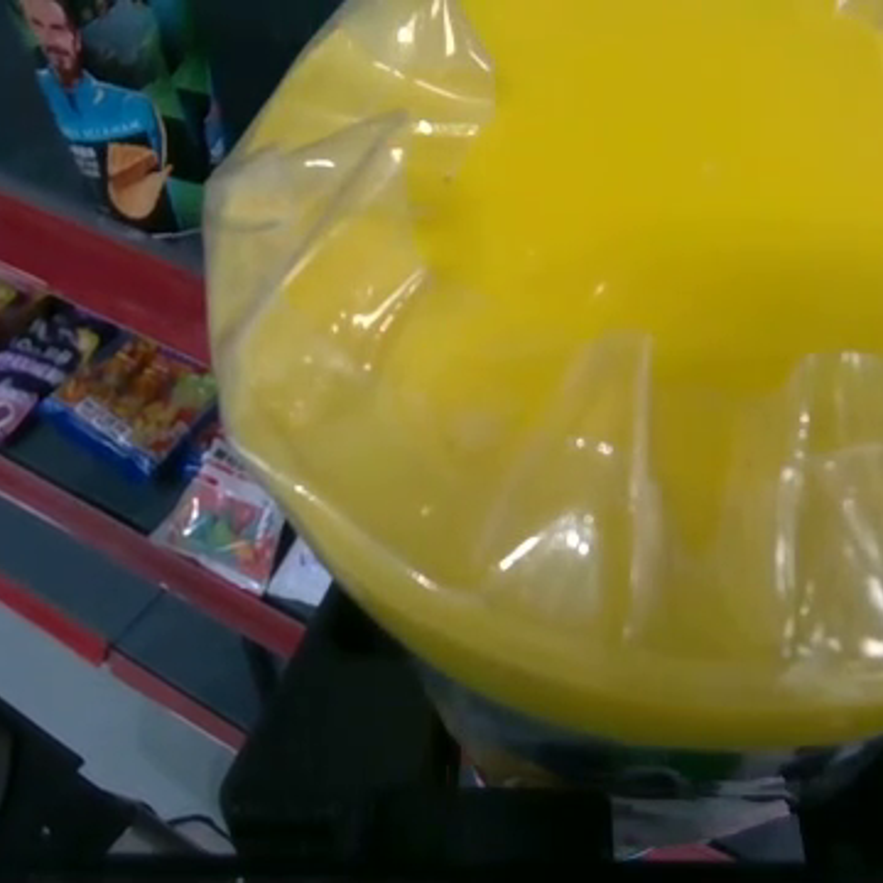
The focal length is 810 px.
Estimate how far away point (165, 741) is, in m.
1.093
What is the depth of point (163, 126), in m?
0.325
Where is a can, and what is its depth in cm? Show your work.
Pixel: (116, 47)
Endpoints: (60, 129), (207, 75)
Apparent size = sqrt((207 - 60)**2 + (129 - 75)**2) = 157 px
Actual size ~ 6.3 cm
Depth = focal length * actual size / apparent size = 810 * 6.3 / 157 = 32.5 cm
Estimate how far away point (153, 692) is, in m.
1.108
